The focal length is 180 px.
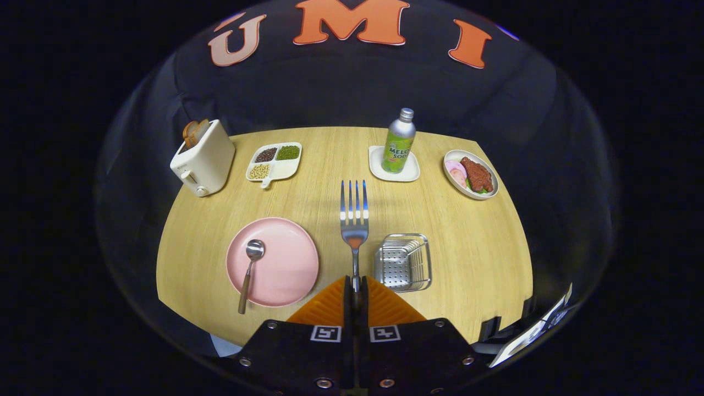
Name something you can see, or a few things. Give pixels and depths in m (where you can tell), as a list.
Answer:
- spoon [249,269]: 0.294 m
- wire cutlery holder [403,262]
- pink plate [286,263]: 0.323 m
- wooden table [440,220]: 0.386 m
- shiny steel fork [354,220]

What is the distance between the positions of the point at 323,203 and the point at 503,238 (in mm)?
484

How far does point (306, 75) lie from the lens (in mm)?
453

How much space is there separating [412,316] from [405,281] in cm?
25.3

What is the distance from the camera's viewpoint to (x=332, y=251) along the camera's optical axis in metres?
0.351

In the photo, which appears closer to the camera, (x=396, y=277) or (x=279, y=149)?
(x=396, y=277)

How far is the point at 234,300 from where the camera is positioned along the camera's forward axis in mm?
268

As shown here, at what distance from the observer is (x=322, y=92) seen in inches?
20.56

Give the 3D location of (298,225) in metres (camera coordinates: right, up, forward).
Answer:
(-0.118, -0.047, 0.348)

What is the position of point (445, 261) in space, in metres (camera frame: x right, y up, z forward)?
(0.190, -0.138, 0.335)

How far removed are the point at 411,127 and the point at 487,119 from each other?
1.644 feet

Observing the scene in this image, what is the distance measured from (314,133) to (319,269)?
498mm

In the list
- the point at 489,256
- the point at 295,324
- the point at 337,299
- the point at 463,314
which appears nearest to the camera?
the point at 295,324

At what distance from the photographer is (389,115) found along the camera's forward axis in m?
0.599

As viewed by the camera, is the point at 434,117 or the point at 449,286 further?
the point at 434,117

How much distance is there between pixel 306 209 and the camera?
0.399m

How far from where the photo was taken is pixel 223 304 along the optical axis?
10.06 inches

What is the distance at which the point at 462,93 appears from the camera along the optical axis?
447 mm
